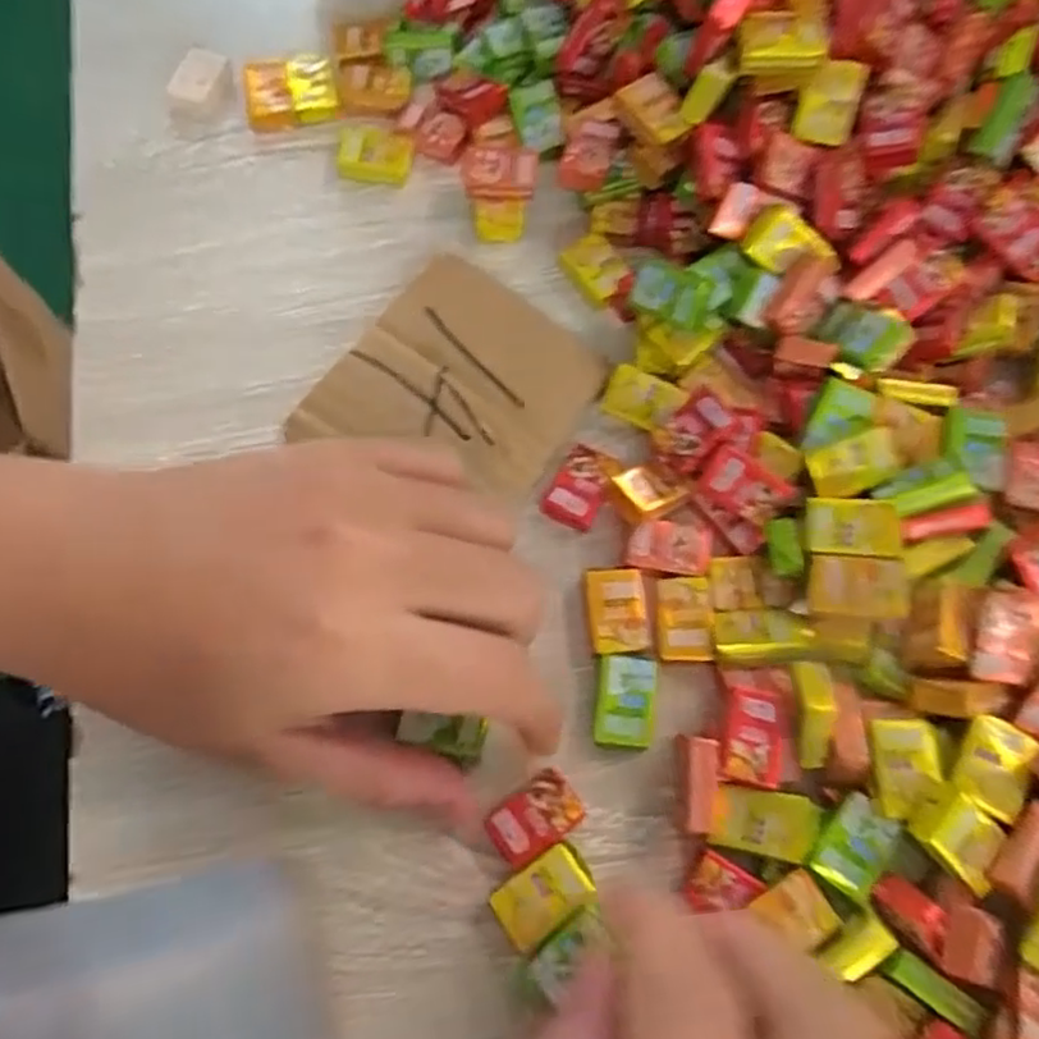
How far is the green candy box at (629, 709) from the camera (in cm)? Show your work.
Opposite edges: (628, 655), (621, 749)
Actual size ~ 2.8 cm
Apparent size = sqrt((628 - 621)**2 + (749 - 655)**2) = 94 px
Focal length ~ 820 px
Depth = focal length * actual size / apparent size = 820 * 2.8 / 94 = 24.4 cm
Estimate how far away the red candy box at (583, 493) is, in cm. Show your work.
Opposite edges: (599, 451), (560, 524)
Actual size ~ 2.7 cm
Apparent size = sqrt((599 - 560)**2 + (524 - 451)**2) = 83 px
Depth = focal length * actual size / apparent size = 820 * 2.7 / 83 = 26.7 cm
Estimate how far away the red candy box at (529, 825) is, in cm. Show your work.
Opposite edges: (493, 847), (574, 791)
Actual size ~ 2.8 cm
Apparent size = sqrt((574 - 493)**2 + (847 - 791)**2) = 98 px
Depth = focal length * actual size / apparent size = 820 * 2.8 / 98 = 23.4 cm
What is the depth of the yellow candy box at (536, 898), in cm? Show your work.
Opposite edges: (501, 928), (587, 867)
Actual size ~ 2.9 cm
Apparent size = sqrt((587 - 501)**2 + (928 - 867)**2) = 105 px
Depth = focal length * actual size / apparent size = 820 * 2.9 / 105 = 22.6 cm
